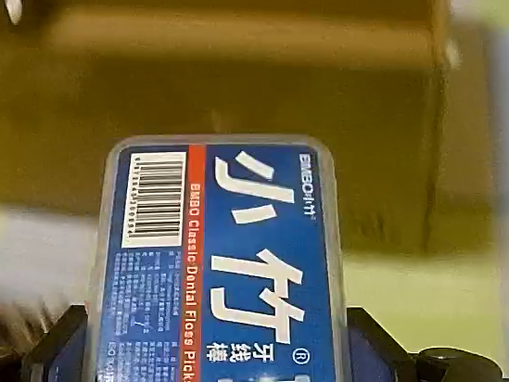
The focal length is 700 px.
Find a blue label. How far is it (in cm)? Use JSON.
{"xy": [215, 307], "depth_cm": 12.7}
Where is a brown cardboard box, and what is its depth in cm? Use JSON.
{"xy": [86, 14], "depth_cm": 56.7}
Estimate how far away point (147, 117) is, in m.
0.33
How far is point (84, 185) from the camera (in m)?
0.39
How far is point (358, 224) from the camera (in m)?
0.35
